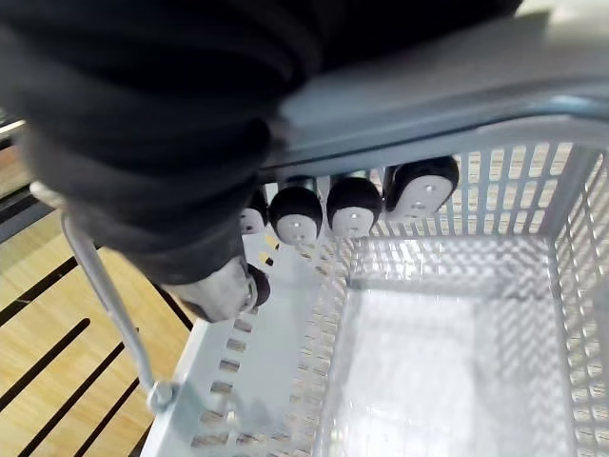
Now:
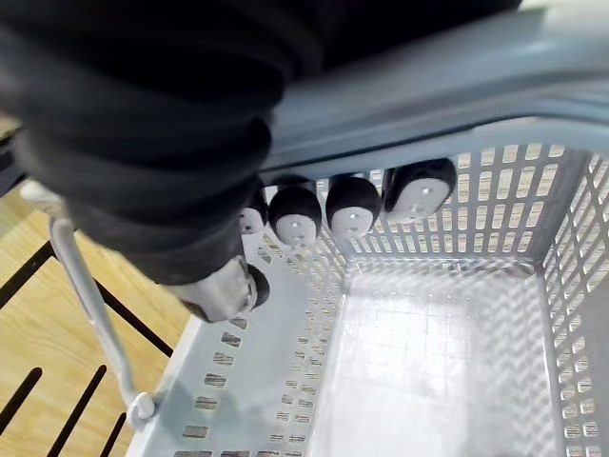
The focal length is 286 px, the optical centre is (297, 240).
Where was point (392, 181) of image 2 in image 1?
on the gripper
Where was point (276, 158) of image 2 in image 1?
on the gripper
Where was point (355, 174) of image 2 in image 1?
on the gripper
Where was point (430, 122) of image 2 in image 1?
on the gripper
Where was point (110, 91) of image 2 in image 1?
on the gripper
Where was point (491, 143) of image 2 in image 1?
on the gripper
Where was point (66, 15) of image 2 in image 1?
on the gripper
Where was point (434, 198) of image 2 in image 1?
on the gripper
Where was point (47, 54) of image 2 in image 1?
on the gripper
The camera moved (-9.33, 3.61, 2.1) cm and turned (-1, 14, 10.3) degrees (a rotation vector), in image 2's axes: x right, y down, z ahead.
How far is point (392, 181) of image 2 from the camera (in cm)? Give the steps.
Match in image 1: it moves with the camera, so can't triangulate
Estimated depth ≈ 8.1 cm
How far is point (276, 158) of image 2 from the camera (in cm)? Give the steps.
Match in image 1: it moves with the camera, so can't triangulate
Estimated depth ≈ 7.8 cm
